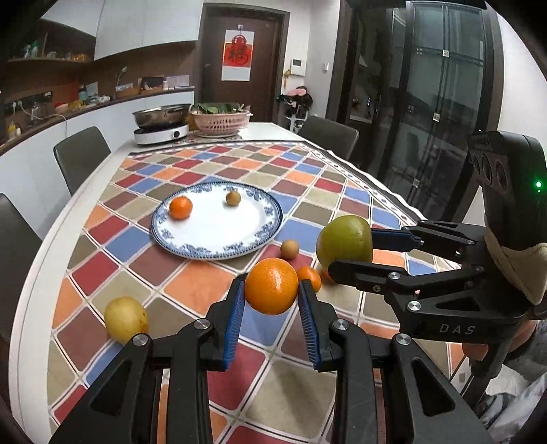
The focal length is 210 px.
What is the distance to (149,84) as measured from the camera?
1385 millimetres

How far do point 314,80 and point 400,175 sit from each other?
1422mm

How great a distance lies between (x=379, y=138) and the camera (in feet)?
4.67

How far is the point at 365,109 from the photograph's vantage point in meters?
2.25

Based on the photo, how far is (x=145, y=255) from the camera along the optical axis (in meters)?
0.26

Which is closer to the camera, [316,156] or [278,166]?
[278,166]

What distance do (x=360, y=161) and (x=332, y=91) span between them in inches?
29.18

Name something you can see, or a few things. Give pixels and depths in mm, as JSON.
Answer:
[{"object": "large round orange", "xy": [271, 285], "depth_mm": 111}, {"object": "yellow pear-like fruit", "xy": [125, 319], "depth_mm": 144}, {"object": "small mandarin", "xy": [180, 207], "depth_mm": 311}, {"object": "small brown round fruit", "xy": [233, 198], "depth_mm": 361}, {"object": "white hob", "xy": [161, 132], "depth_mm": 653}]

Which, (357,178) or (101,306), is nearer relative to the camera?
(101,306)

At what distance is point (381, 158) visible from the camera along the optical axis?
1461 millimetres

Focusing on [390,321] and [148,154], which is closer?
[390,321]

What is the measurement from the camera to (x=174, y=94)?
4.740ft

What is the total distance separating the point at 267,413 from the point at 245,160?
575mm

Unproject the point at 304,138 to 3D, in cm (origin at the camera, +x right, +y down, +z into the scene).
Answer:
(16.1, -45.2, 93.7)

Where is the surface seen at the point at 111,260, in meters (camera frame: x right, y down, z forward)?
(-0.232, 0.041, 0.240)

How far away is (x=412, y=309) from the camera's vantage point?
3.05 inches

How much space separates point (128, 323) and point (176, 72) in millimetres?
2282

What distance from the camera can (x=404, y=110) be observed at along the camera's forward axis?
109.5cm
